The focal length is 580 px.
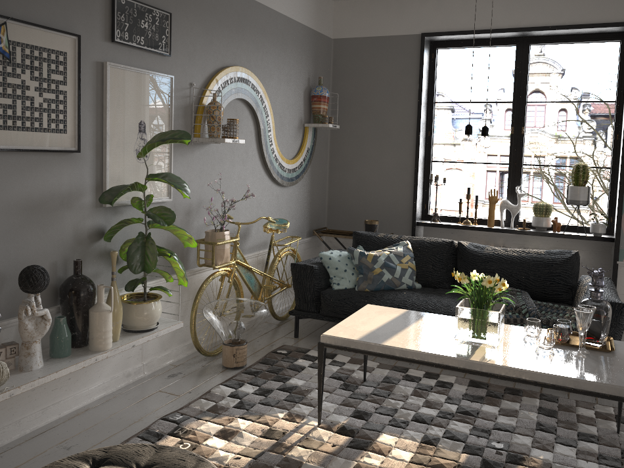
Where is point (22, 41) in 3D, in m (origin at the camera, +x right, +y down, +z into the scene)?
(-1.35, -0.90, 2.68)

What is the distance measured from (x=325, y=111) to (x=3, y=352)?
363cm

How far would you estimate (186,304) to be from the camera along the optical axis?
407 cm

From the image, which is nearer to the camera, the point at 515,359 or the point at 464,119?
the point at 515,359

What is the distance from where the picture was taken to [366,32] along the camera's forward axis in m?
5.74

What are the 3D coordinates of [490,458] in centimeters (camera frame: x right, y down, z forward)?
(84, 106, 281)

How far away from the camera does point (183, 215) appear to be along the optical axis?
395 centimetres

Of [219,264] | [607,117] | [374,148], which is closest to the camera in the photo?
[219,264]

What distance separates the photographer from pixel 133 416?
10.4ft

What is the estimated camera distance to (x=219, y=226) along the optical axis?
435 centimetres

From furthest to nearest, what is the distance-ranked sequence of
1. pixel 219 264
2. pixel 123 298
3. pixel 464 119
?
pixel 464 119 → pixel 219 264 → pixel 123 298

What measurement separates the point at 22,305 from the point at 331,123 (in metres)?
3.47

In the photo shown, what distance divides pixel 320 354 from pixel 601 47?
3475 centimetres

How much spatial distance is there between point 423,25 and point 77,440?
4.55 metres

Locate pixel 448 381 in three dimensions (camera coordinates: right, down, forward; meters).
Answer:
(0.87, 0.93, 3.74)

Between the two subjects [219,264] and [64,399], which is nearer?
[64,399]

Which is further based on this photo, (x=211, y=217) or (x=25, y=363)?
(x=211, y=217)

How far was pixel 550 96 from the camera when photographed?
3317 cm

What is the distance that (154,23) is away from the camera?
3.46 m

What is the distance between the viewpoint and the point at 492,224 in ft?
18.1

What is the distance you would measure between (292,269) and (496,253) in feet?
5.11

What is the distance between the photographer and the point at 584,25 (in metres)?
4.89

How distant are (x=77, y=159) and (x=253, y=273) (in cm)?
176
